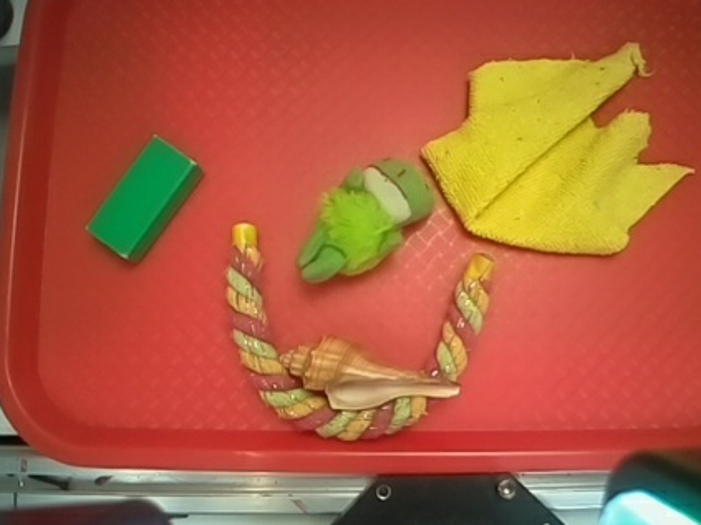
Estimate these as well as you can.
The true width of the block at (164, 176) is thirty-one millimetres.
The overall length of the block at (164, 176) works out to fifty-nine millimetres.
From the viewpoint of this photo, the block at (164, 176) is two hundred sixty-eight millimetres away.
